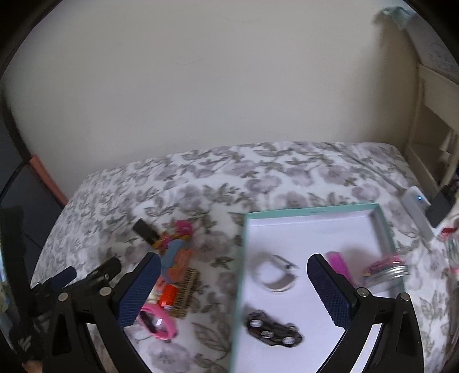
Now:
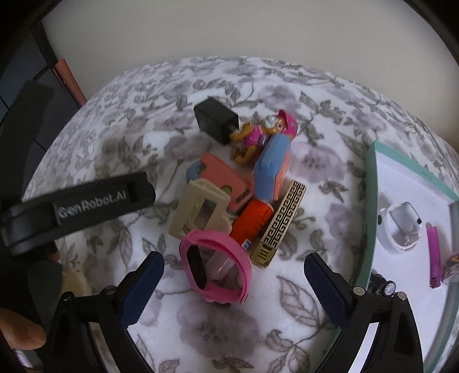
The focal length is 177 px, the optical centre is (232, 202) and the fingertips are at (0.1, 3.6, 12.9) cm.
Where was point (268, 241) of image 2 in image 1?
[179, 305]
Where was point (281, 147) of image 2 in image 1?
[170, 252]
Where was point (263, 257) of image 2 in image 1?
[179, 313]
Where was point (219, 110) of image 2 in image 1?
[144, 229]
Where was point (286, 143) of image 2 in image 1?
[176, 247]
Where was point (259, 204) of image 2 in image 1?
[169, 286]
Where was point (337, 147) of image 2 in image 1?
[226, 227]
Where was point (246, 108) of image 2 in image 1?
[167, 214]
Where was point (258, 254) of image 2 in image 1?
[176, 312]
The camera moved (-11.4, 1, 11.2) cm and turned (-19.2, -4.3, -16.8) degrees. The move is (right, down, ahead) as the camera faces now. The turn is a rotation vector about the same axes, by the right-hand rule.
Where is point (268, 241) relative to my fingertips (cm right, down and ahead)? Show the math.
In image 1: (179, 305)
Lens distortion: too large to triangulate
Depth by eye ~ 13.2 cm
Right of the camera = (x - centre x) * depth / focal length = (268 - 232) * 13.2 / 177 = 2.7 cm
Down from the camera = (y - centre y) * depth / focal length = (241 - 202) * 13.2 / 177 = 2.9 cm
From the fingertips = (right, down, depth) - fingertips = (2.7, 2.9, 13.2) - (0.1, 3.6, 12.9) = (2.6, -0.7, 0.3) cm
Between the fingers? maybe
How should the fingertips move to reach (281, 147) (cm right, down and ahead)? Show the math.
In image 1: (170, 252)
Lens distortion: too large to triangulate
Depth by eye ~ 13.9 cm
Right of the camera ~ 4.1 cm
Down from the camera ~ -4.6 cm
From the fingertips = (right, down, depth) - fingertips = (4.1, -4.6, 13.9) - (0.1, 3.6, 12.9) = (4.0, -8.2, 1.0) cm
Between the fingers? no
